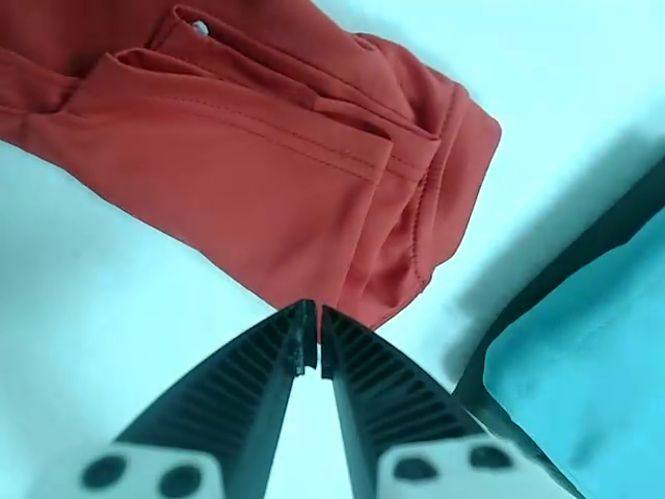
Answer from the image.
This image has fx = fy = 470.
The camera's distance to the surface at [510, 207] is greater than its distance to the surface at [46, 122] by 3.5 cm.
Taking depth into account, the surface at [647, 353] and the surface at [343, 257] are 12.8 cm apart.
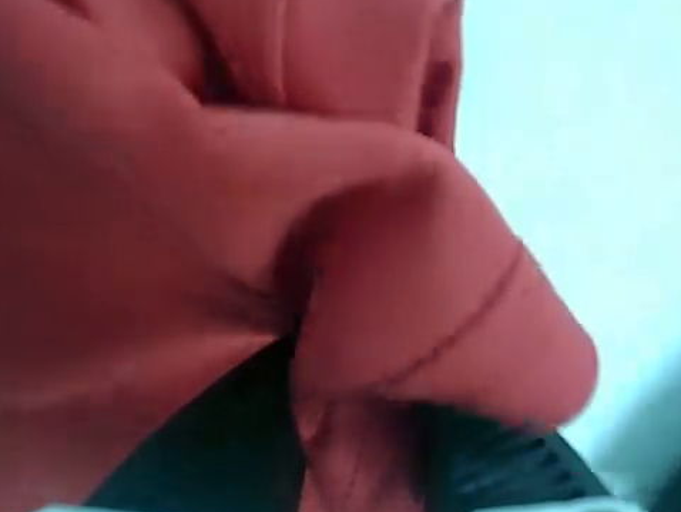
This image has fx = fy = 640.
The camera's distance to the surface at [651, 103] is greater than its distance to the surface at [99, 511] by 3.2 cm.
Taking depth into account, the surface at [644, 76] and the surface at [638, 207] are 2.7 cm apart.
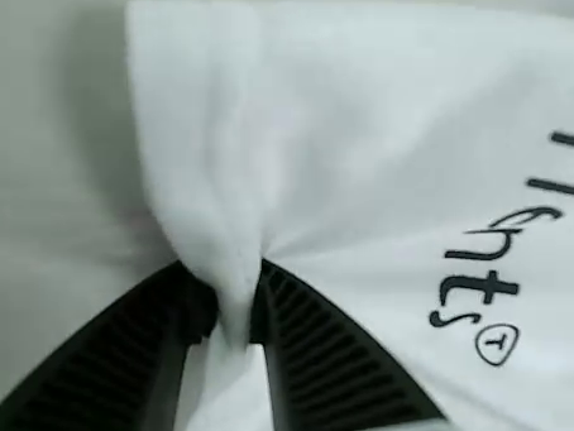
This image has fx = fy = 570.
Taking depth into account, the surface at [348, 349] and the surface at [151, 340] are 3.9 cm apart.
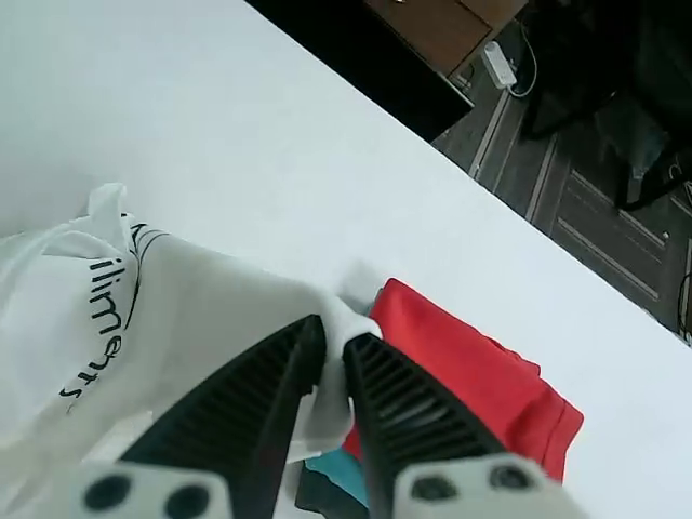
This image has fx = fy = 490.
Taking depth into account, the teal shirt at [330, 466] and the red shirt at [466, 367] are 11.9 cm apart.
